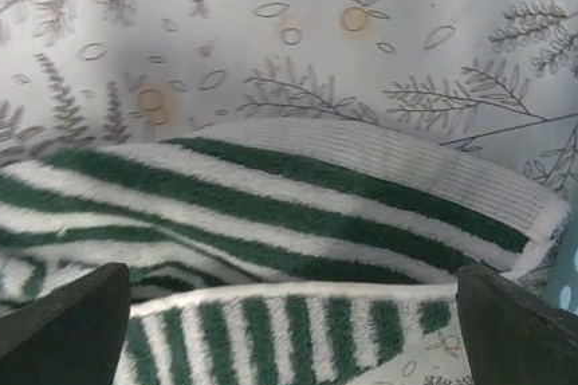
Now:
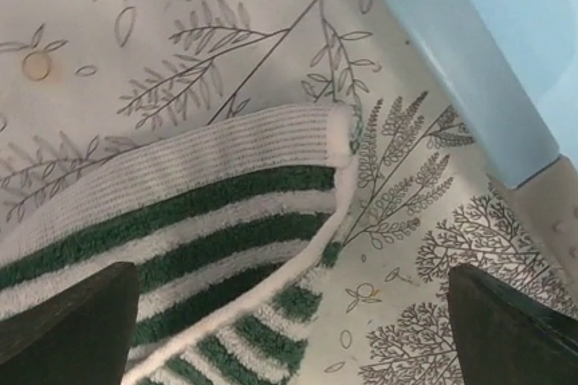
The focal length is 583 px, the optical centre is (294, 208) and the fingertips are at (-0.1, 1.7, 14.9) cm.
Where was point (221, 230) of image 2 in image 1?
[392, 226]
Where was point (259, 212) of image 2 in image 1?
[429, 232]
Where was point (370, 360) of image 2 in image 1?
out of view
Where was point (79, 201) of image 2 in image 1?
[313, 135]
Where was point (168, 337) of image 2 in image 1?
[306, 278]
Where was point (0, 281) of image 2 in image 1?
[225, 152]
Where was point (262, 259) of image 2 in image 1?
[403, 267]
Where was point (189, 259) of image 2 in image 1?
[357, 232]
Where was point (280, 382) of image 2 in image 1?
[363, 368]
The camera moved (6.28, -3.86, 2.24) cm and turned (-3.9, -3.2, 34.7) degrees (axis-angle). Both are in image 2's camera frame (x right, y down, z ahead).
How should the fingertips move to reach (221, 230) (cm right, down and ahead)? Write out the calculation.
Match in image 1: (392, 226)
Lens distortion: small
With the camera's turn undone = (392, 226) rotated by (3.9, 3.2, -34.7) degrees = (405, 119)
Shift in x = 405 − 221 = 184 px
Pixels from centre = 405 − 294 = 111 px
Depth = (focal length × move right − pixels from centre × move ahead) / shift = (583 × 6.28 − 111 × 2.24) / 184 = (3661.24 − 248.64) / 184 = 3412.6 / 184 = 18.5 cm
Right of the camera = (x − centre x) × depth / focal length = (221 − 294) × 18.5 / 583 = -2.3 cm
Down from the camera = (y − centre y) × depth / focal length = (230 − 208) × 18.5 / 583 = 0.7 cm
Offset = (right, down, depth) − fingertips = (-2.3, 0.7, 18.5) − (-0.1, 1.7, 14.9) = (-2.2, -1.0, 3.6) cm
Between the fingers? no
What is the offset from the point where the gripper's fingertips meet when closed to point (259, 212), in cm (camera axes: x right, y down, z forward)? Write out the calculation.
Match in image 1: (429, 232)
Lens distortion: small
With the camera's turn undone = (429, 232) rotated by (3.9, 3.2, -34.7) degrees = (440, 102)
Shift in x = 440 − 259 = 181 px
Pixels from centre = 440 − 294 = 146 px
Depth = (focal length × move right − pixels from centre × move ahead) / shift = (583 × 6.28 − 146 × 2.24) / 181 = (3661.24 − 327.04) / 181 = 3334.2 / 181 = 18.4 cm
Right of the camera = (x − centre x) × depth / focal length = (259 − 294) × 18.4 / 583 = -1.1 cm
Down from the camera = (y − centre y) × depth / focal length = (212 − 208) × 18.4 / 583 = 0.1 cm
Offset = (right, down, depth) − fingertips = (-1.1, 0.1, 18.4) − (-0.1, 1.7, 14.9) = (-1.0, -1.6, 3.5) cm
Between the fingers? no
